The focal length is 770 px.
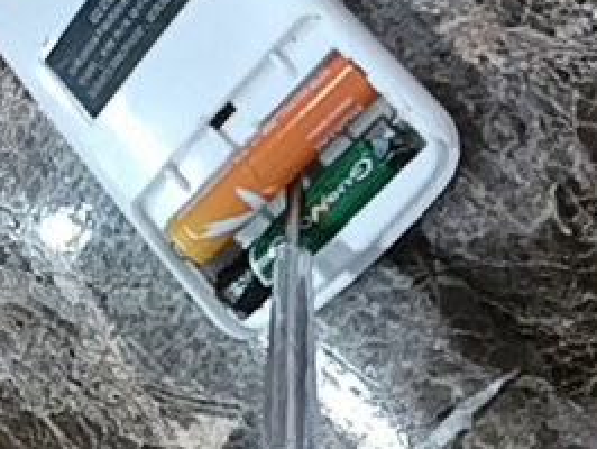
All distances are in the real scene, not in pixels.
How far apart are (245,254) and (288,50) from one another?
0.036 m

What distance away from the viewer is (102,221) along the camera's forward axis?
15.7 cm

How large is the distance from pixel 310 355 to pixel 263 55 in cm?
4.9

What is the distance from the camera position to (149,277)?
0.506ft

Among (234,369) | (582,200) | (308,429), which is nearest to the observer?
(308,429)

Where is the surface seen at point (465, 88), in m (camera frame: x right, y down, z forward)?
(0.029, -0.023, 0.129)

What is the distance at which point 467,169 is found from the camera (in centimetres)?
13.0

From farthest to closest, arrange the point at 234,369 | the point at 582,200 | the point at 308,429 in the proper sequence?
the point at 234,369, the point at 582,200, the point at 308,429

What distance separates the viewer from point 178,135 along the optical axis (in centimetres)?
12.9

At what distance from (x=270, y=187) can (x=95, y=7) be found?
0.046 metres

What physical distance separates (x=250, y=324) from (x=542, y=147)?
59 mm

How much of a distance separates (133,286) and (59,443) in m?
0.045

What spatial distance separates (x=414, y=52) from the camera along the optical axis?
132mm

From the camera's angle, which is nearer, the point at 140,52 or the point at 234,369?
the point at 140,52

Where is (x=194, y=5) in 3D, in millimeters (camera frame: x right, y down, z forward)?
(-18, -37, 125)

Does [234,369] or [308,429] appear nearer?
[308,429]

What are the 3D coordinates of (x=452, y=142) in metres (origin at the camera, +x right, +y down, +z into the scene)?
(0.025, -0.013, 0.121)

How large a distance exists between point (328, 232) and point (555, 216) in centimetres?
3.9

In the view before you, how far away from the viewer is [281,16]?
0.121m

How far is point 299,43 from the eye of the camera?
0.122m

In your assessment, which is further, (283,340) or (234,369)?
(234,369)

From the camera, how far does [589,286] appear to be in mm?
125

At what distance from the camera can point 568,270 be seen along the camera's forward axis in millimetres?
126
